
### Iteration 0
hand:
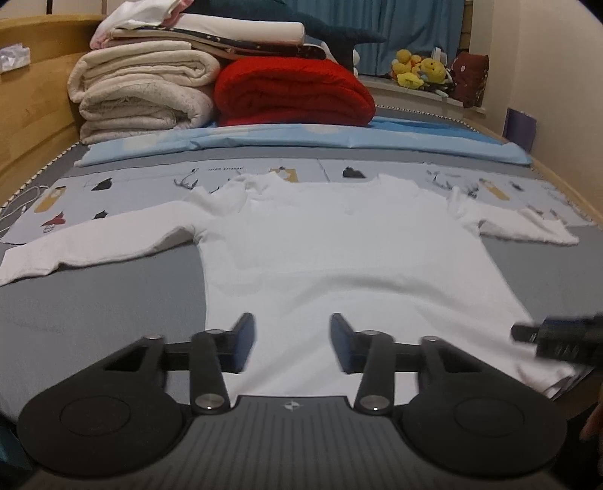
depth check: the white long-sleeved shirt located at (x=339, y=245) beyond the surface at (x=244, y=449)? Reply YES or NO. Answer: YES.
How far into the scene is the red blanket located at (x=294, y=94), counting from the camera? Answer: About 83.1 centimeters.

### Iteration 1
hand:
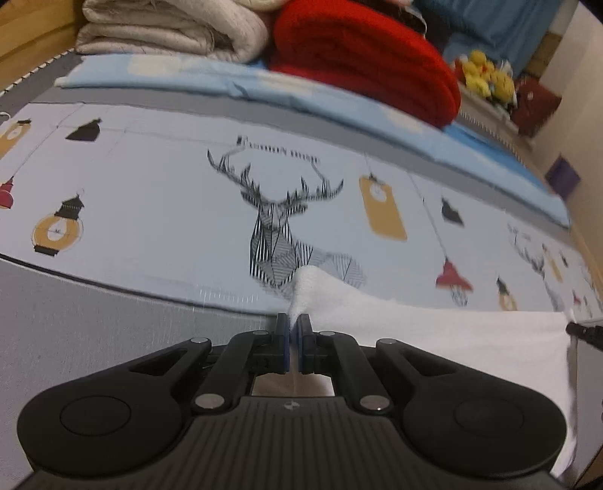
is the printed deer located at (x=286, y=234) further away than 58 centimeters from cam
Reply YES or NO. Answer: NO.

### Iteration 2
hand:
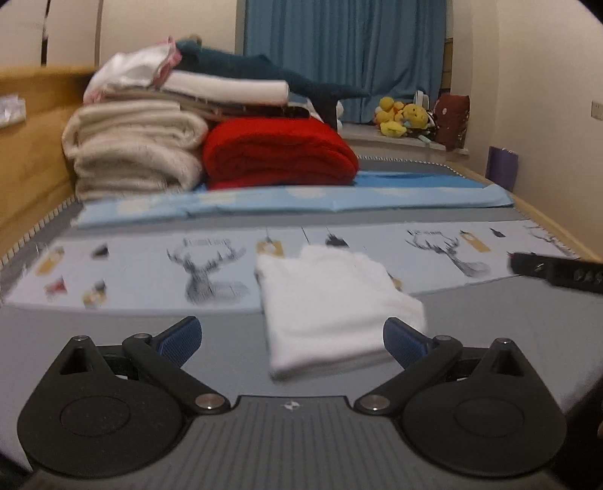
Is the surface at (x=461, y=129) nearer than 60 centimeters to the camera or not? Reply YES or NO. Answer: NO.
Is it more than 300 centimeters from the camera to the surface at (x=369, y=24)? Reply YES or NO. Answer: NO.
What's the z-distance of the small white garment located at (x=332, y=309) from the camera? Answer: About 41.3 centimeters.
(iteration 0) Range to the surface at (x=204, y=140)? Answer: About 73.8 centimeters.
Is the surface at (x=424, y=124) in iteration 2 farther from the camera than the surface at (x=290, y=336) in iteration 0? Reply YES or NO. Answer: YES.
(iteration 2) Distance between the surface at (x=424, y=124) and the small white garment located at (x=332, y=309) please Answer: About 159.7 centimeters.
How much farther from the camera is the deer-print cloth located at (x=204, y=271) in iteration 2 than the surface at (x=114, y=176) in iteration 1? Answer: 30.0 centimeters.
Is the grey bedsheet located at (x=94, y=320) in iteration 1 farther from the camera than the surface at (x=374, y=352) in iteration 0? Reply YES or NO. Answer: YES.
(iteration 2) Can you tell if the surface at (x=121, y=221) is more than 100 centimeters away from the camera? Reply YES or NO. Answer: NO.
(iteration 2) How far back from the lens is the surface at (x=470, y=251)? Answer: About 67.9 centimeters.
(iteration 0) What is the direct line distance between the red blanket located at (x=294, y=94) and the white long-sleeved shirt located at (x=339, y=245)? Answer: About 66.6 centimeters.
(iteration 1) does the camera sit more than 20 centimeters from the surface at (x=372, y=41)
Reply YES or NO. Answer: YES.
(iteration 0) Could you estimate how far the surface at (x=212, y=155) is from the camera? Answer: About 70.1 centimeters.
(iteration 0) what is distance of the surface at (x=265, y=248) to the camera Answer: About 40.8 centimeters.
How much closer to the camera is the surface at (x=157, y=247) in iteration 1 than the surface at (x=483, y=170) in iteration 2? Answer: 122.4 centimeters.
